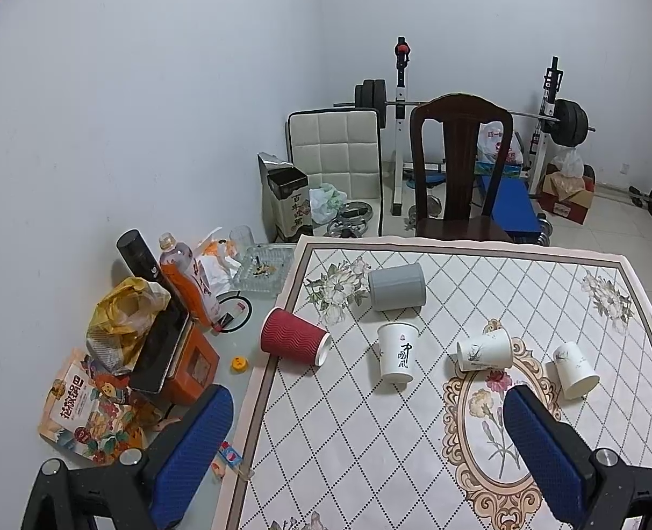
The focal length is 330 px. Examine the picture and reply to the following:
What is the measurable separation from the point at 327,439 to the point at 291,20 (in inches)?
66.57

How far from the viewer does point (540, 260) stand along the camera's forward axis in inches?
27.07

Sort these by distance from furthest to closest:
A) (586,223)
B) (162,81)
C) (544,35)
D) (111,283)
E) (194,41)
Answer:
(586,223), (544,35), (194,41), (162,81), (111,283)

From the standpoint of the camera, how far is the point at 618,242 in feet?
5.424

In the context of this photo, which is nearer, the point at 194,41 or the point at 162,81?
the point at 162,81

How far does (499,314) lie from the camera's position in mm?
598

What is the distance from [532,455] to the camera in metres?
0.078

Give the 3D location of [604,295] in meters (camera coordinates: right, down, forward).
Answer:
(0.658, 0.061, 0.577)

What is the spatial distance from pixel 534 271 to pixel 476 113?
75.5 cm

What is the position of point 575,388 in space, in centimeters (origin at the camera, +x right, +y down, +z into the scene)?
(42.1, 20.7, 41.2)

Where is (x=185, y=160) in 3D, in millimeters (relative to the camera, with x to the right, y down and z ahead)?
(-365, -269, 768)

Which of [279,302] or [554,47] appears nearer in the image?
[279,302]

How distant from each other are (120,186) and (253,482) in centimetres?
59.6

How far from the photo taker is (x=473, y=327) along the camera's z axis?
0.589 meters

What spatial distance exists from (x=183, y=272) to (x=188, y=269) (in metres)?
0.013

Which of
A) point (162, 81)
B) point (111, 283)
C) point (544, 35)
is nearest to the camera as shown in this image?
point (111, 283)

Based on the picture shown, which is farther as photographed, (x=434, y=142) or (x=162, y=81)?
(x=434, y=142)

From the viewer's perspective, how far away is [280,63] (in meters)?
1.252

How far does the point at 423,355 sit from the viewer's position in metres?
0.566

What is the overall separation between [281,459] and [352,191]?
1.249 metres

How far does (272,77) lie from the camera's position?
3.953 ft

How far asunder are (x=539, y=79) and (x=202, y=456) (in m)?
2.590

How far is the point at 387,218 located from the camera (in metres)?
2.059
